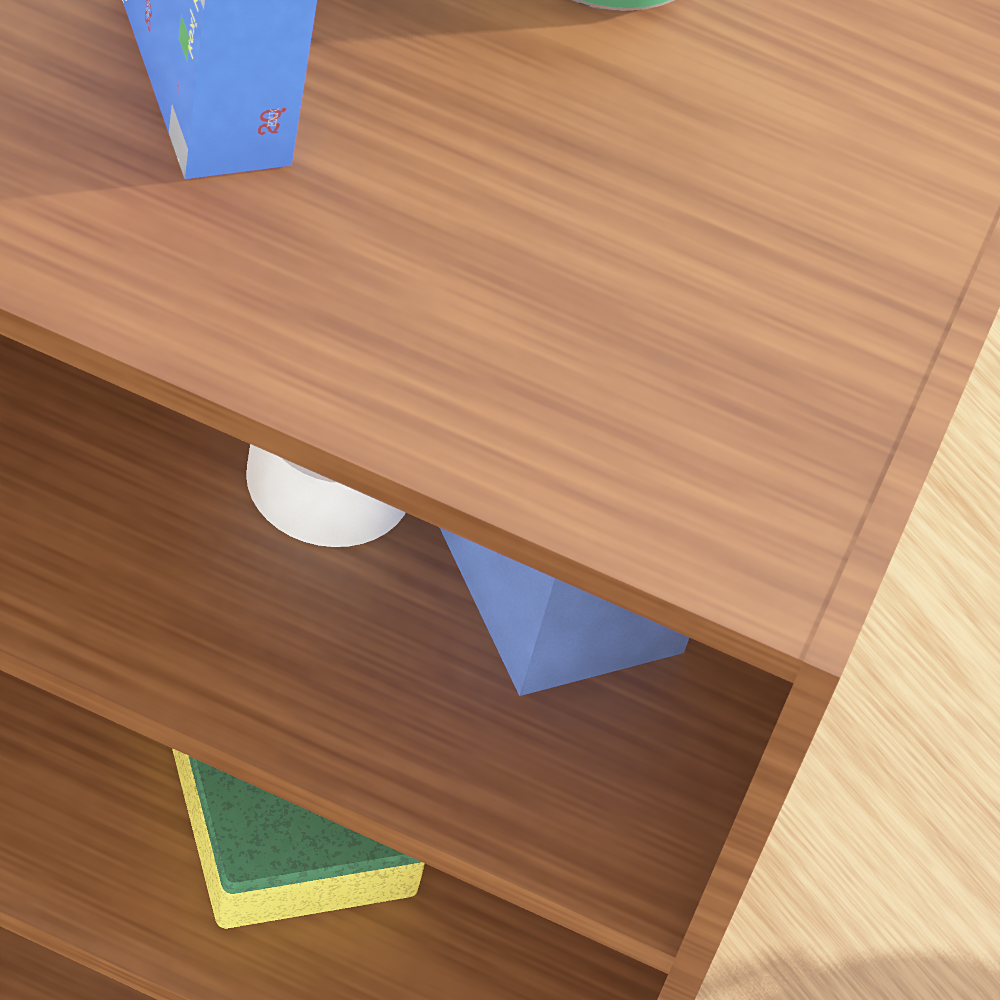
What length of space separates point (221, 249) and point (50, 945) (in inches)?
11.18

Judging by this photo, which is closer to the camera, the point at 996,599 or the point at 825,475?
the point at 825,475

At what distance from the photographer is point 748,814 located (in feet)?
2.317

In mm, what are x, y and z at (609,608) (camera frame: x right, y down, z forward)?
(29, 29, 787)

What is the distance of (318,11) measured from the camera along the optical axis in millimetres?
756

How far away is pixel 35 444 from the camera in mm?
831

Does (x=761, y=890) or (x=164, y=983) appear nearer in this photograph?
(x=164, y=983)

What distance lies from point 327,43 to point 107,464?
14.8cm

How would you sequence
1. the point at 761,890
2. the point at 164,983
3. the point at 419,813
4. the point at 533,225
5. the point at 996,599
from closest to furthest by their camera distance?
the point at 533,225, the point at 419,813, the point at 164,983, the point at 761,890, the point at 996,599

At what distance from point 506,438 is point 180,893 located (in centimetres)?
28.2

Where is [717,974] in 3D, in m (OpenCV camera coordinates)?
(0.080, 0.174, 1.090)

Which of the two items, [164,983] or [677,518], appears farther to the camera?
[164,983]

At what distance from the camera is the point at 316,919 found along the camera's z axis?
2.988 feet

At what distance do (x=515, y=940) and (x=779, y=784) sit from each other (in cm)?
24.3

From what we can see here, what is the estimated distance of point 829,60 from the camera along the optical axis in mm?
776

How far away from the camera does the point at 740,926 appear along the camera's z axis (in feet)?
3.621

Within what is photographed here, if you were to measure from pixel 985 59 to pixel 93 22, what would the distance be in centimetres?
23.4

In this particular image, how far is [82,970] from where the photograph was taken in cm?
104.0

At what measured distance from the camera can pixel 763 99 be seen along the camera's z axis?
0.763 m

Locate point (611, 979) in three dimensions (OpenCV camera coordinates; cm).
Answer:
(3.4, 14.7, 91.5)

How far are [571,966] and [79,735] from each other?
171 mm

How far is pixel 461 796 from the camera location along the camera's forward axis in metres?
0.784

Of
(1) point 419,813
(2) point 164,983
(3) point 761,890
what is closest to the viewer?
(1) point 419,813
